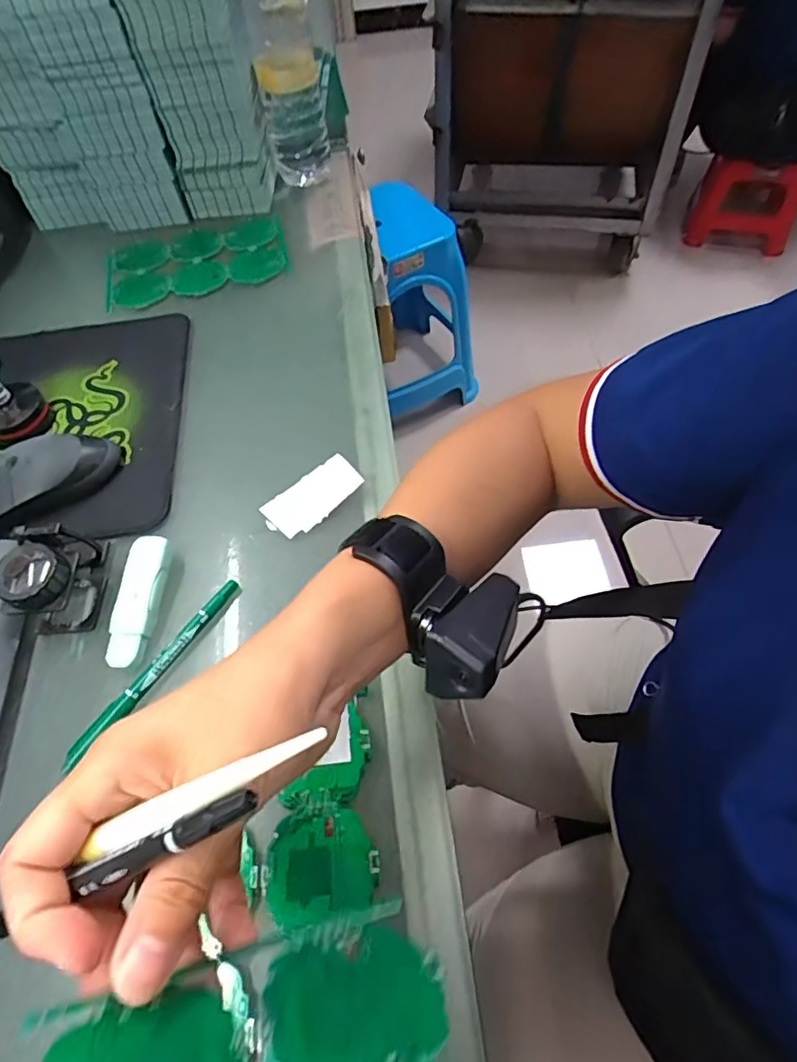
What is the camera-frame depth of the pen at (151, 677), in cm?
34.5
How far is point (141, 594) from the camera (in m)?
0.355
